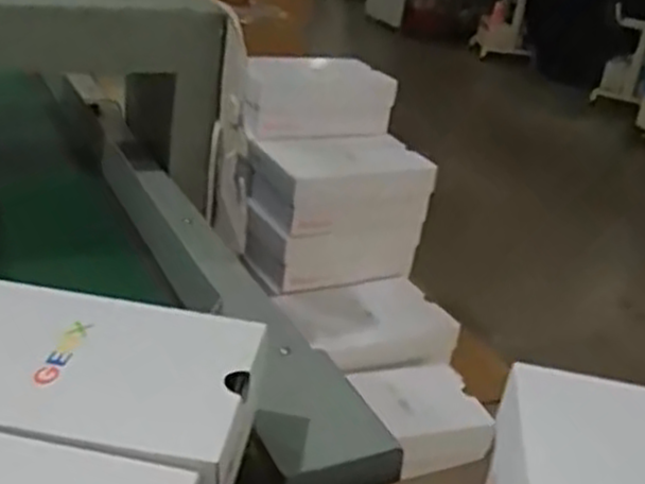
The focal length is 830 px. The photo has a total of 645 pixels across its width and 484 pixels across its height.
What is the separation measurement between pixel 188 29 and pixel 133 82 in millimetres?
157

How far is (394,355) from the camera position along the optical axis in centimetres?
150.7

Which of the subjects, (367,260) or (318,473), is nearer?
(318,473)

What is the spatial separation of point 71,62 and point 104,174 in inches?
7.08

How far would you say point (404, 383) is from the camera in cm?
146.0

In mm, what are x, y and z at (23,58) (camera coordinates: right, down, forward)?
(-420, -257, 1160)

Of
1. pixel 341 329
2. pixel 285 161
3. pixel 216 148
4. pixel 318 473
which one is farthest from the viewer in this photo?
pixel 285 161

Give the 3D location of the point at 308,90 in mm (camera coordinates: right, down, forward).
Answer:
(-29, -308, 1698)

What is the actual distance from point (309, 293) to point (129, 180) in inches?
20.66

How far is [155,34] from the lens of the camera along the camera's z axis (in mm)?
1192

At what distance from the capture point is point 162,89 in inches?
49.84

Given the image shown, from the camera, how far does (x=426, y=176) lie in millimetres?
1610

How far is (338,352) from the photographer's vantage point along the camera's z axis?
1.476 meters

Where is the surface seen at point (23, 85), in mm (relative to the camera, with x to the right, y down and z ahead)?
(-474, -248, 1309)

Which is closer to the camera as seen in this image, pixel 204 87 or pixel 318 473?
pixel 318 473

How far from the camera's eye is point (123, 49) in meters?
1.204

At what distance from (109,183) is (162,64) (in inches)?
8.32

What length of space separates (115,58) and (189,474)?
0.856 meters

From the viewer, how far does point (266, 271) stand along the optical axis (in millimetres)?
1744

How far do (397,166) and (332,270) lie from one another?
0.236m

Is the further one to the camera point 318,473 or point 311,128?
point 311,128

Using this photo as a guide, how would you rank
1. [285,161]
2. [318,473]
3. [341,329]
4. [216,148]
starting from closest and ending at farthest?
[318,473] < [216,148] < [341,329] < [285,161]

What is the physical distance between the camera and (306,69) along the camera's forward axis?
5.550 feet
